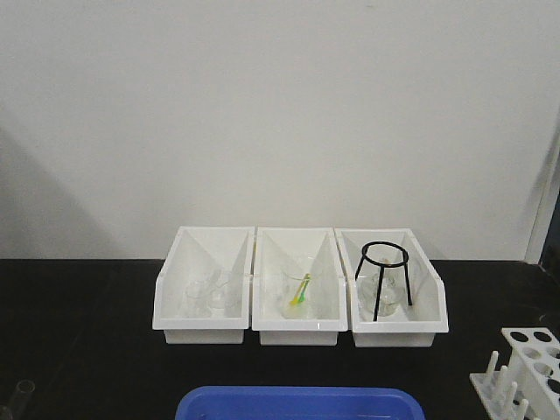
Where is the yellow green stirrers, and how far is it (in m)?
(298, 298), 0.816 m
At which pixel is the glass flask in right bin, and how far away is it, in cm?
(389, 303), 81.3 cm
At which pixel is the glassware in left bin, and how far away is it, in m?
(200, 299), 0.824 m
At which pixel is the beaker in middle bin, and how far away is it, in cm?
(297, 271), 89.3 cm
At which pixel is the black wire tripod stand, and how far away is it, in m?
(406, 252), 0.846 m
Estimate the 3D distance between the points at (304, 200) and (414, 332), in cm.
35.1
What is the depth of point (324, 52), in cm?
79.6
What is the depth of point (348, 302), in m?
0.706
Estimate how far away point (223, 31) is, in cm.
78.3
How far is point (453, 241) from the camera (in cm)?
96.7
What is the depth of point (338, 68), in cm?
80.8
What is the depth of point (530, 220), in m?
0.929
